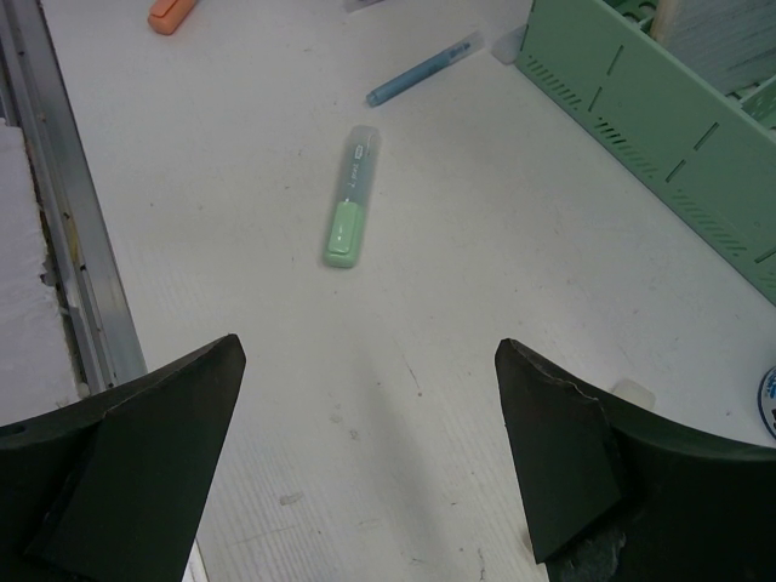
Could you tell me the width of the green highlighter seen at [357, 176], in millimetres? 24 mm
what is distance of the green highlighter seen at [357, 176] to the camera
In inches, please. 13.8 in
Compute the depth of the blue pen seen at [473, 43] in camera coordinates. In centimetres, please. 41.0 cm
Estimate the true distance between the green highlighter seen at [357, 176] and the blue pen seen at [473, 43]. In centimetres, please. 17.5 cm
